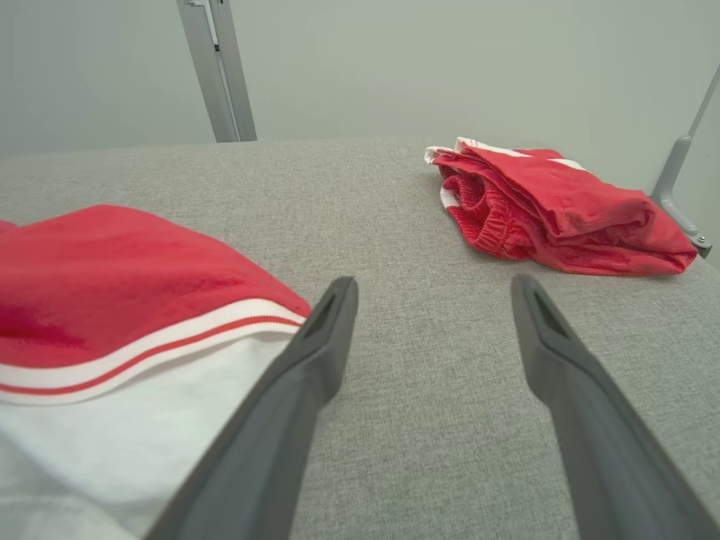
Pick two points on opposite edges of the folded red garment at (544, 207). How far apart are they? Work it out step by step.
Real span ≈ 17.9 cm
Opposite edges: (442, 186), (687, 237)
Span in pixels = √((687 - 442)² + (237 - 186)²) = 250 px
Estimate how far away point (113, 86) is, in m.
0.589
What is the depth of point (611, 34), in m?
0.720
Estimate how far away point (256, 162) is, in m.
0.357
